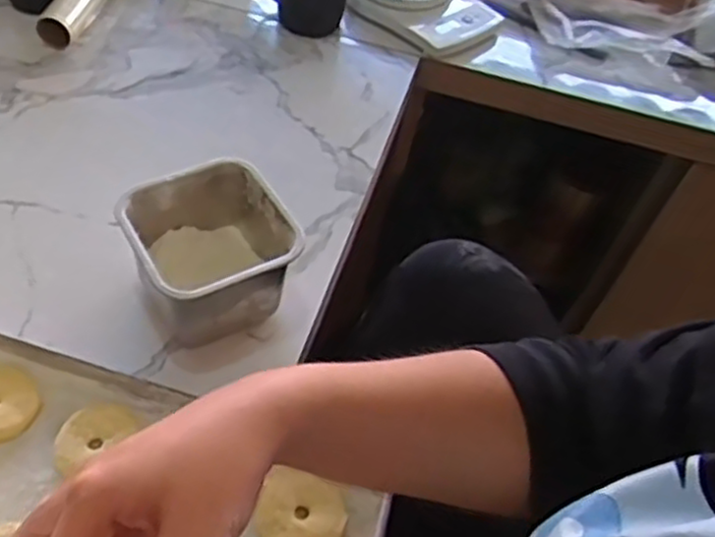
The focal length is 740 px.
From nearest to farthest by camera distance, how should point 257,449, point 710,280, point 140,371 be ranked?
point 257,449, point 140,371, point 710,280

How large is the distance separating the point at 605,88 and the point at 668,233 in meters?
0.213

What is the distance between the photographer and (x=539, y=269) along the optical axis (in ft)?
3.629

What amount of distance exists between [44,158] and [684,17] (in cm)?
71.5

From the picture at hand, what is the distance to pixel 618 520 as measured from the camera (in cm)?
27.6

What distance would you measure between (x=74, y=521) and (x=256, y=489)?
0.072 m

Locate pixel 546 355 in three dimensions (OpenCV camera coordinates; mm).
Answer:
(97, 45, 401)

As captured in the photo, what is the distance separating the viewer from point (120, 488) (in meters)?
0.286

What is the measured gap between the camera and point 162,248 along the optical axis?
23.58 inches

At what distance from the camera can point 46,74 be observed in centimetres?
75.5

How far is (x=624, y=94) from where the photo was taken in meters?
0.821

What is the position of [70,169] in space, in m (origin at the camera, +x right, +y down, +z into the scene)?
(-0.273, -0.094, 0.671)

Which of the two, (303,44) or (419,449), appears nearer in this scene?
(419,449)

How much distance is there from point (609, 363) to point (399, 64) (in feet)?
1.745

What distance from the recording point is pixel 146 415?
0.532 metres

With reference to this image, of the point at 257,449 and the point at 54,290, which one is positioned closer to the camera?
the point at 257,449

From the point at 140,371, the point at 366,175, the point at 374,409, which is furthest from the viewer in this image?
the point at 366,175

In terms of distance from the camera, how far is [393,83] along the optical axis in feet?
2.641

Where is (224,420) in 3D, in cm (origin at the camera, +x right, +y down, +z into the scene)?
(-5.6, 6.4, 30.9)

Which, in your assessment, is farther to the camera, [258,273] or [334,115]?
[334,115]

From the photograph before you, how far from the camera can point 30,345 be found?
1.750 feet

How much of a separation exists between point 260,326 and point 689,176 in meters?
0.540

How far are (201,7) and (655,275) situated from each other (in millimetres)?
660
